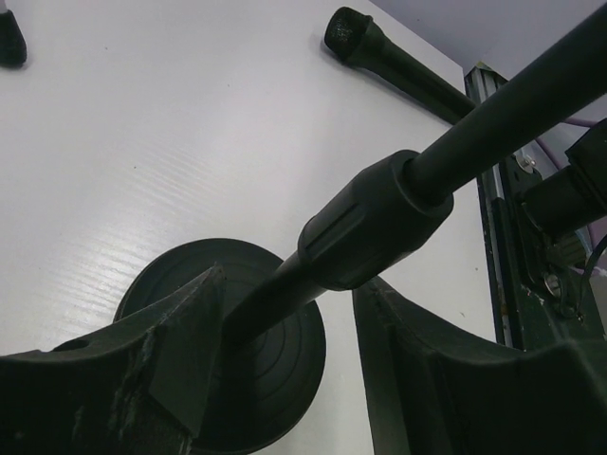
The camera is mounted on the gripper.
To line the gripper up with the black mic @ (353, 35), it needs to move 5.4 cm to the right.
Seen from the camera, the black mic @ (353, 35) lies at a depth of 36.6 cm.
